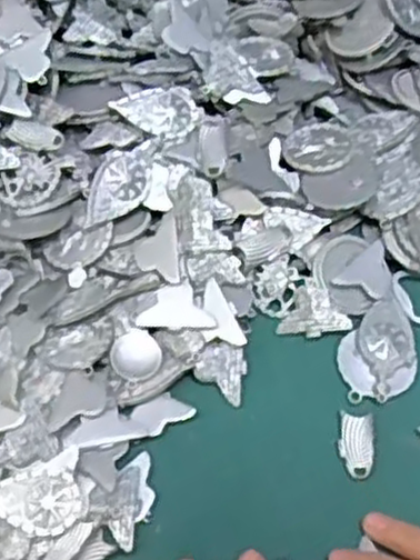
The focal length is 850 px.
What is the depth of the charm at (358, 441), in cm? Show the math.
Edges: (356, 415), (356, 480)
Real span ≈ 2.9 cm
Apparent span = 480 - 415 = 65 px
Depth = focal length * real span / apparent span = 850 * 2.9 / 65 = 37.9 cm
